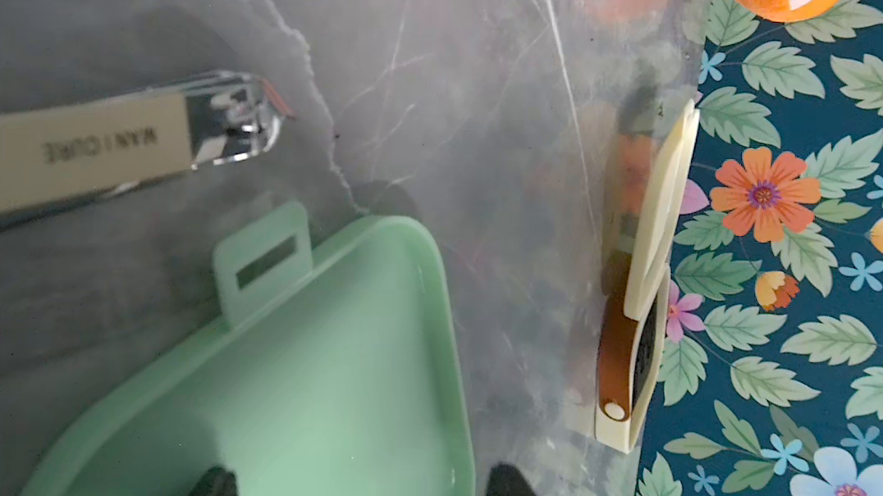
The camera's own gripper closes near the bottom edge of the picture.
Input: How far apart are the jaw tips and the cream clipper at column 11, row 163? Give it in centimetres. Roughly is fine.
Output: 7 cm.
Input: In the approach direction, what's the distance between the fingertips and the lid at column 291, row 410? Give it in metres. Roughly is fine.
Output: 0.02 m.
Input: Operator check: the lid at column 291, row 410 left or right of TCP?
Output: Left.
